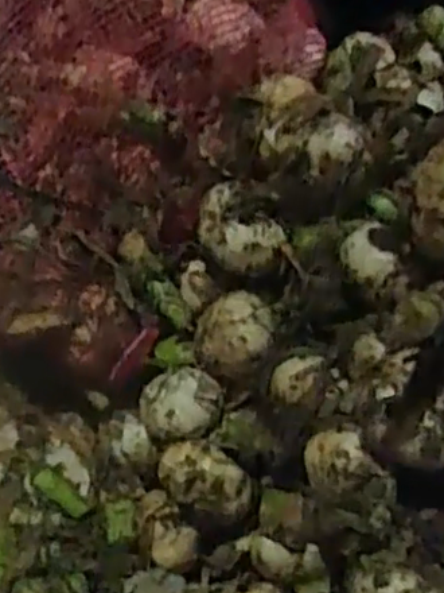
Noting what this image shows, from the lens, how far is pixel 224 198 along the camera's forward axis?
1.661 ft

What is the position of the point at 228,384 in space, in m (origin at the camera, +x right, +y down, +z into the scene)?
(0.004, 0.055, 0.513)

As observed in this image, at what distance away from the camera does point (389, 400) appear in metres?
0.38

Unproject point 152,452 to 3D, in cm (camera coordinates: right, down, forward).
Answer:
(-4.4, 10.0, 52.3)

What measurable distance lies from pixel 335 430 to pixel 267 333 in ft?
0.30

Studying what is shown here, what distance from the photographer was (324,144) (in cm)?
45.5

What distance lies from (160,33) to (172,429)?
0.24 meters

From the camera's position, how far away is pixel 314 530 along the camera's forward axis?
376 mm

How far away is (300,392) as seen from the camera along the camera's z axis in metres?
0.44

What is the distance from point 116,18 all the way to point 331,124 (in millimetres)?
164

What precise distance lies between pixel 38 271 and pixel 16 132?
0.283ft

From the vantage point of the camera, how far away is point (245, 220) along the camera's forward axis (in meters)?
0.50

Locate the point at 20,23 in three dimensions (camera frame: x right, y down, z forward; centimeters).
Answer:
(-12.7, -16.9, 53.6)

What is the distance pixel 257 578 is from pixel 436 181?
285 millimetres

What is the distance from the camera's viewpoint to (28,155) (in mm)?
511

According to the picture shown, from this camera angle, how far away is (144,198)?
20.48 inches

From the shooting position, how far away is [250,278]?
52.1 centimetres

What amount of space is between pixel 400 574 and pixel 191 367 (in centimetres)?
18.8
